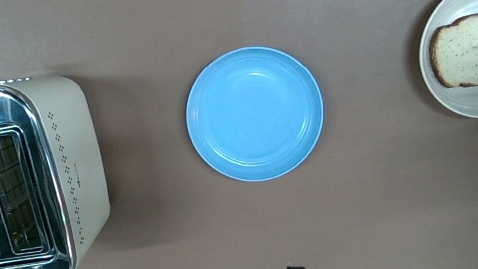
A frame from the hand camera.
Input: Suppose the toaster at [27, 131] and a cup placed at the exact middle of the image trade positions. Which way does the cup travel, left or right?
1) right
2) left
Output: 2
Input: From the point of view of a person staring straight into this camera, is the toaster at [27, 131] toward their right or left?
1) left
2) right
Output: 2
